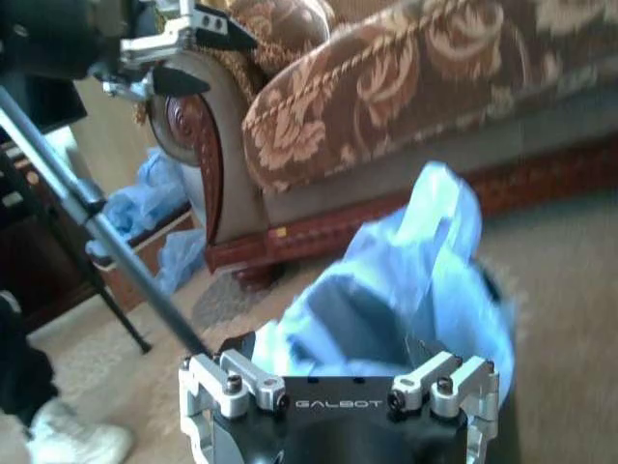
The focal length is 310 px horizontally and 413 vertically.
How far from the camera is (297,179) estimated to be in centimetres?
78.9

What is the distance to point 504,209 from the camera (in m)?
0.74

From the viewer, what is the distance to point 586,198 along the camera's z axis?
78.5 centimetres

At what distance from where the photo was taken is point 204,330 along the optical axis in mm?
1008

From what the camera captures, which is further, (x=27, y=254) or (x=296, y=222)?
(x=27, y=254)

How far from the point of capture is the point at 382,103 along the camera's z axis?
2.200ft

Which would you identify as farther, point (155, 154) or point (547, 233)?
point (155, 154)

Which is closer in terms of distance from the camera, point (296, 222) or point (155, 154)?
point (296, 222)

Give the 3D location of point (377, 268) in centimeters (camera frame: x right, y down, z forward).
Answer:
(7.7, 2.7, 37.5)

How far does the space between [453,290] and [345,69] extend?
516mm

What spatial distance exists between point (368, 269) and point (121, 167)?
2.36 metres

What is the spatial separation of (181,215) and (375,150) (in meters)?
1.11

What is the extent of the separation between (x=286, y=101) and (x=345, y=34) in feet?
0.58

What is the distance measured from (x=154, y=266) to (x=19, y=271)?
97.4 centimetres

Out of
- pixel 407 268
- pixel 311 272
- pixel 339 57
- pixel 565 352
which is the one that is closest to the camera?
pixel 407 268

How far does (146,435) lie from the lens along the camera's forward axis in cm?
73.4

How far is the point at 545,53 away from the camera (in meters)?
0.55

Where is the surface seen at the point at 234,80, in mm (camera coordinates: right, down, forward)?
(-219, -330, 879)

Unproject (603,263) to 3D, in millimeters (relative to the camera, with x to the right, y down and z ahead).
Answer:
(581, 39, 622)

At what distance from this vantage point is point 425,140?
674mm

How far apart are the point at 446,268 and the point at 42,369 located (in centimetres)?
87.5

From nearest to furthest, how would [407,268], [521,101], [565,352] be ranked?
[407,268] → [565,352] → [521,101]

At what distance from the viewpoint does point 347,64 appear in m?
0.69
